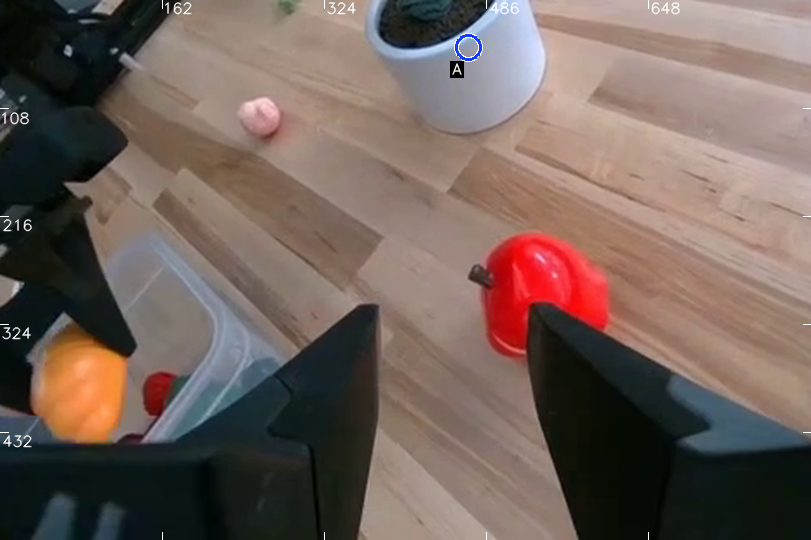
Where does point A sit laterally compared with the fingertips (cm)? From here, 2.3cm right.
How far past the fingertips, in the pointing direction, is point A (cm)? Roughly 22.5cm ahead of the tips.
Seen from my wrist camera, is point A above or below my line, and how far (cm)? Just 4.3cm up.
